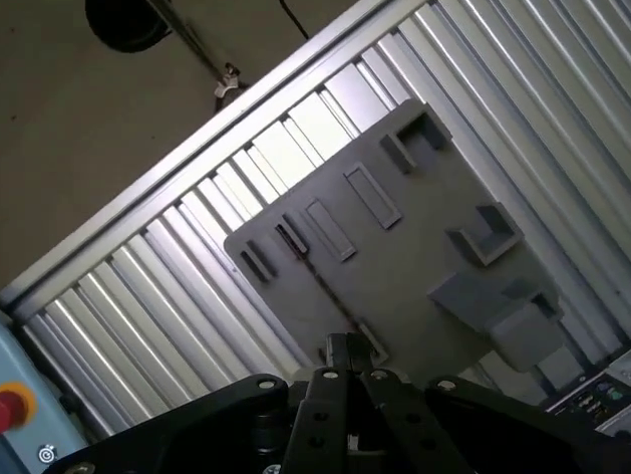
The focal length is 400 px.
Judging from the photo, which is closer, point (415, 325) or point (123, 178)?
point (415, 325)

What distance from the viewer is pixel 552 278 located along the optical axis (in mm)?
343

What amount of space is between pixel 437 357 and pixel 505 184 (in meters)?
0.160

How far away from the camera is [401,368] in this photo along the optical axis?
34.3cm

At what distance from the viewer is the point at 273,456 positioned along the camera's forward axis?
0.104 meters

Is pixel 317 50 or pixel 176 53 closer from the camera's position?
pixel 317 50

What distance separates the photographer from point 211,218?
1.134 ft

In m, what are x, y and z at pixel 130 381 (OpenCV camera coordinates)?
(-0.167, 0.130, 0.355)

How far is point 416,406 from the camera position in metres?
0.097

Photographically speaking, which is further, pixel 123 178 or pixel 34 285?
pixel 123 178

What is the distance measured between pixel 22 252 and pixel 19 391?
40.15 inches

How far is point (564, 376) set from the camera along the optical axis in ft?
1.141

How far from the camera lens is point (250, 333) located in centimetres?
35.1

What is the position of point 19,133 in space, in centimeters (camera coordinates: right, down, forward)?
(-83.8, -29.4, 111.1)

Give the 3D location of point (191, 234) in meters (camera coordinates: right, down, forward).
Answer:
(-0.109, -0.002, 0.347)

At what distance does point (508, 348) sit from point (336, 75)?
0.250m

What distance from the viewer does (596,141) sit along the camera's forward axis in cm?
33.6

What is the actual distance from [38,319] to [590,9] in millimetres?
548

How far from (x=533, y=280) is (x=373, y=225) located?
0.145 meters

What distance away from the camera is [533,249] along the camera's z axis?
341 mm

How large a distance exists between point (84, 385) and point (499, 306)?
0.354 meters
